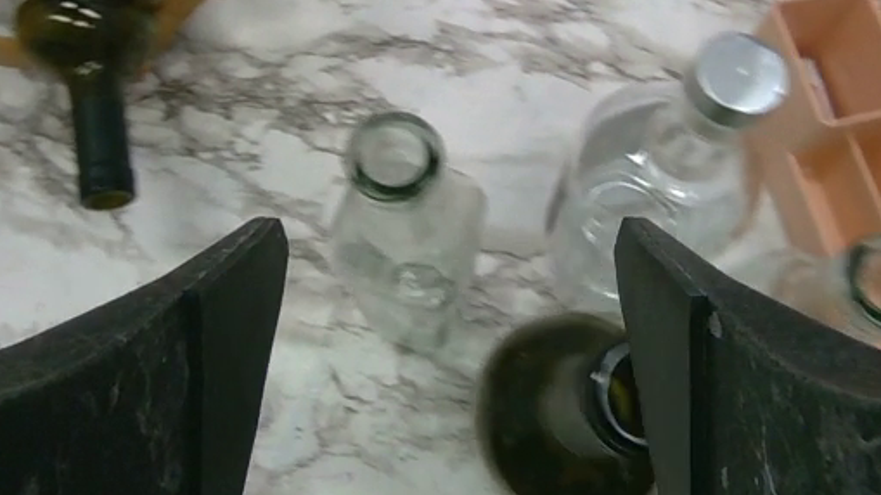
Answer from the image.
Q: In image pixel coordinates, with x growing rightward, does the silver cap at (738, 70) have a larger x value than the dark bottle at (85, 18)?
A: Yes.
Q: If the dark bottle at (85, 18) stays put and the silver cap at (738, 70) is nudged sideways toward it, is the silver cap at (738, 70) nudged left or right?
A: Left.
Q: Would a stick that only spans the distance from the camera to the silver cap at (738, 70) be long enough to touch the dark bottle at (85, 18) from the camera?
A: No.
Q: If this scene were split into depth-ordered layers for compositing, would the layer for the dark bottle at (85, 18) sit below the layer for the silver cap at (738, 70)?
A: Yes.
